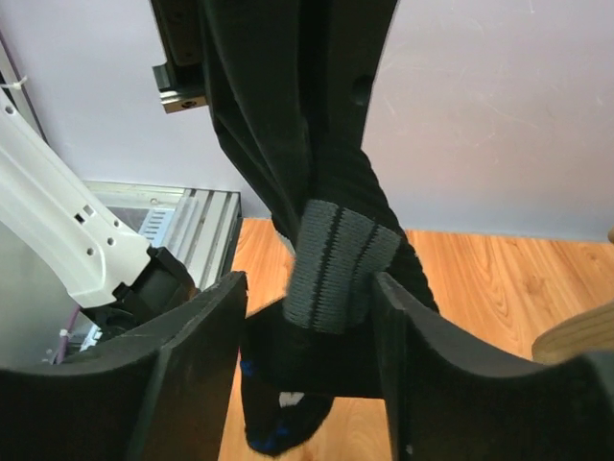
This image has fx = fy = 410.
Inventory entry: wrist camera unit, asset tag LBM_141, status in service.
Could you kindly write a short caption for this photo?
A robot's view of dark fabric held up over a work surface.

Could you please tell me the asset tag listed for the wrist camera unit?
The asset tag listed for the wrist camera unit is LBM_141.

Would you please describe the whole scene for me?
Dark gripper fingers reach in from the bottom of the view towards a piece of black fabric with a grey section, which hangs from dark machinery above. Behind it are a wood-grain surface and a pale wall. A white mechanical arm and some metal framing are on the left, and part of a tan object shows at the right edge.

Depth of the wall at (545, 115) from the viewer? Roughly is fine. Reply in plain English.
Around 57 cm.

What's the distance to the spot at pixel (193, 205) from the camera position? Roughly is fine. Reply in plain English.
Roughly 67 cm.

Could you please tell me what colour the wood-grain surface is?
The wood-grain surface is a warm orange-brown.

